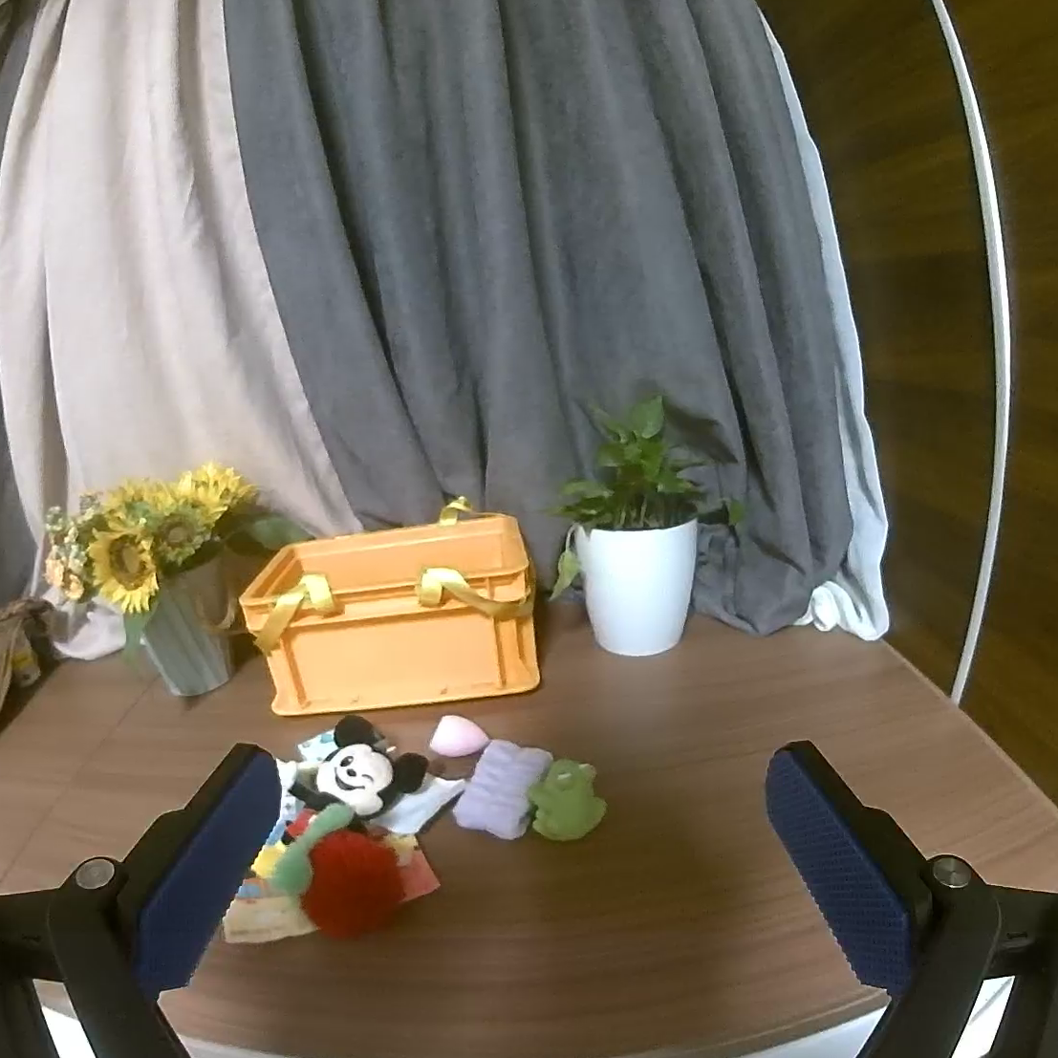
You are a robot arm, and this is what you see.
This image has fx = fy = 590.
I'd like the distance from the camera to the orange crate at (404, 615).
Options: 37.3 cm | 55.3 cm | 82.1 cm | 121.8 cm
55.3 cm
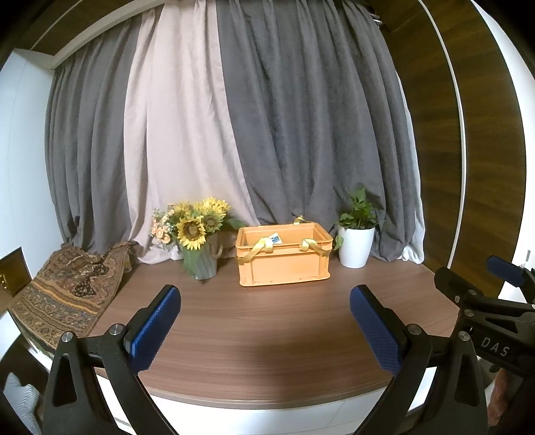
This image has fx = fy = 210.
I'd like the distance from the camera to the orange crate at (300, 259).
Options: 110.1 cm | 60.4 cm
60.4 cm
